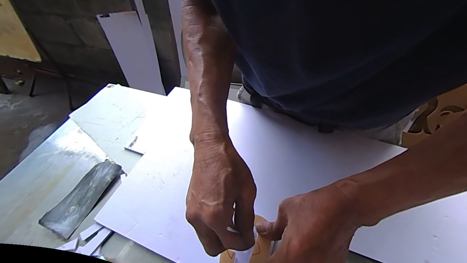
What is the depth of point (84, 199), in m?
0.380
